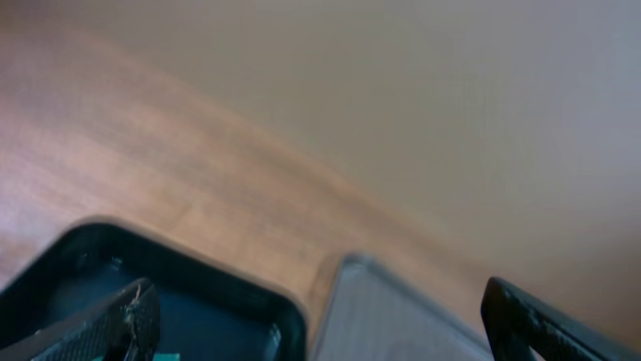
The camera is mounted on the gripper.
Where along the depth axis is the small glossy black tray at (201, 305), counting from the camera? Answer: roughly 26.8 cm
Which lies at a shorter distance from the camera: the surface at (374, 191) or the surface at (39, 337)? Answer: the surface at (39, 337)
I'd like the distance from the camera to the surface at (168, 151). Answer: roughly 41.0 cm
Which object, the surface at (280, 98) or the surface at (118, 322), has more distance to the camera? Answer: the surface at (280, 98)
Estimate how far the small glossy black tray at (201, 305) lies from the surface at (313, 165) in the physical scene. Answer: roughly 38.6 cm
